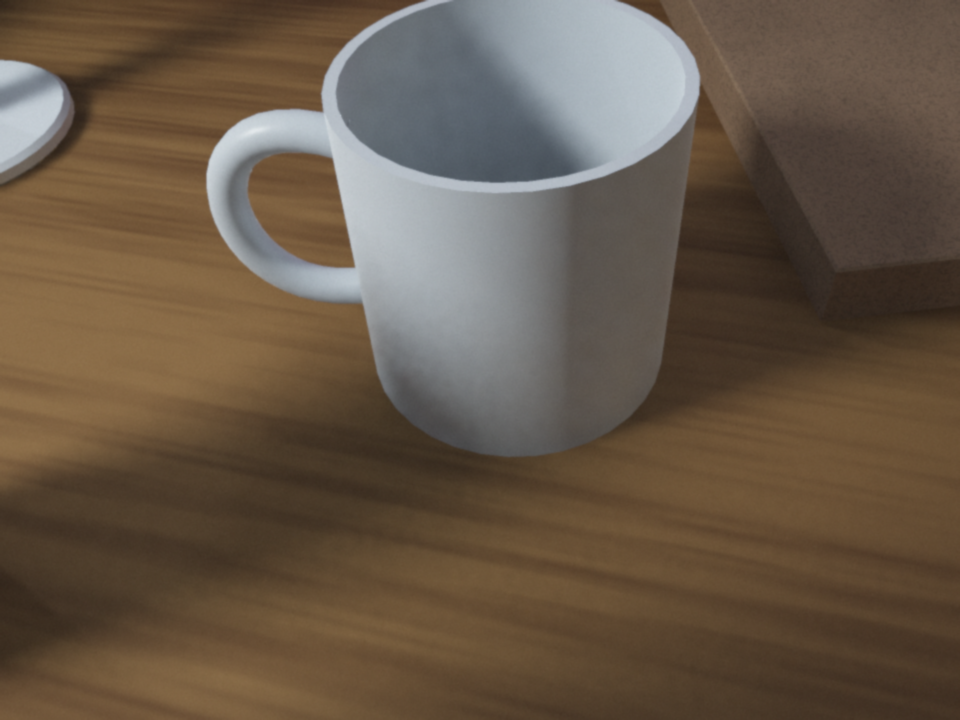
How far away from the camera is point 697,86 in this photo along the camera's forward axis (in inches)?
7.66

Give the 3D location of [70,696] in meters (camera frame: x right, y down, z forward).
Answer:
(-0.089, 0.073, 0.201)

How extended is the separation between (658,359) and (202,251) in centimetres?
15.2

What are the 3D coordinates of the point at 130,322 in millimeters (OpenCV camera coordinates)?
(-106, -11, 278)

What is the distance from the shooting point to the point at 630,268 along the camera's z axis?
200 millimetres

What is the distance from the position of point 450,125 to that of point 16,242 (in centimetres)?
15.9

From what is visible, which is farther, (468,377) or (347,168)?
(468,377)

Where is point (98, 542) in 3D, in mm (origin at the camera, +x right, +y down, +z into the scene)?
(-94, 45, 227)

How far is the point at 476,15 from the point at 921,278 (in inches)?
5.52

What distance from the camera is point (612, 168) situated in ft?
0.581

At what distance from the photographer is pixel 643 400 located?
9.72 inches

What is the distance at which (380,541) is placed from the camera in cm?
22.3

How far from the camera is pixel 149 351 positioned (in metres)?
0.269

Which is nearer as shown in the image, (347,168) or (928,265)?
(347,168)

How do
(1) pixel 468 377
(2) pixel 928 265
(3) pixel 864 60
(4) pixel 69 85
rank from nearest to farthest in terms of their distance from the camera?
(1) pixel 468 377
(2) pixel 928 265
(3) pixel 864 60
(4) pixel 69 85

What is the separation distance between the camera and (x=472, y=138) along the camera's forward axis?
0.256 meters

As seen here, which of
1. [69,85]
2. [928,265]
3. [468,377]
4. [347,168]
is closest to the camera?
[347,168]

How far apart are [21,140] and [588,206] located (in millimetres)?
247

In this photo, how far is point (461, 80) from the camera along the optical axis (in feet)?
0.795

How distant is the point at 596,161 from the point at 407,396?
0.084 metres

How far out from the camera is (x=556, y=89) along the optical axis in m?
0.244

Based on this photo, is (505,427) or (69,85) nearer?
(505,427)

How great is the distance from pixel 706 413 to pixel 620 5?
105 millimetres
